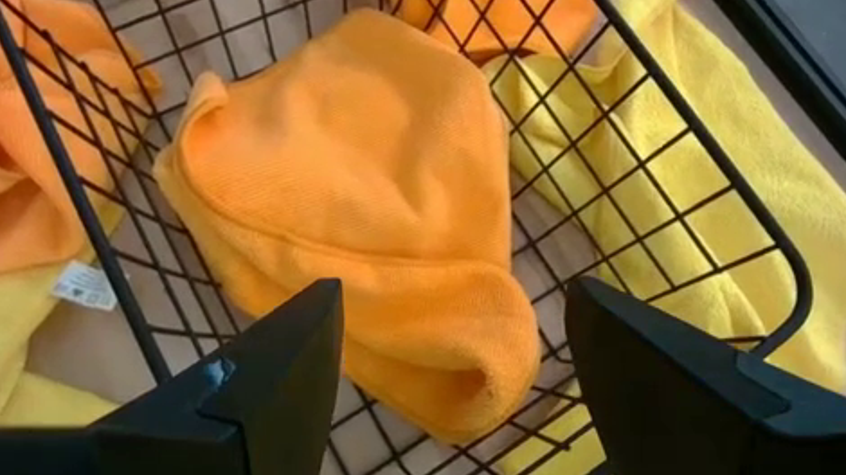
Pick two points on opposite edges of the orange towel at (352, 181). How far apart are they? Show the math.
Real size ≈ 20.2 cm
Edge pixels: (199, 79), (526, 299)
Size in pixels = √((526 − 199)² + (299 − 79)²) = 394 px
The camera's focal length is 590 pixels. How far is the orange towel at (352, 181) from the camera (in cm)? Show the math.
Depth = focal length × real size / size in pixels = 590 × 20.2 / 394 = 30.2 cm
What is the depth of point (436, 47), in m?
0.323
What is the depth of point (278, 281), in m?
0.279
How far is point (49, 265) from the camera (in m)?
0.283
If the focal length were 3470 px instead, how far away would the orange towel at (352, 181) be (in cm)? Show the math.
Depth = focal length × real size / size in pixels = 3470 × 20.2 / 394 = 177.9 cm
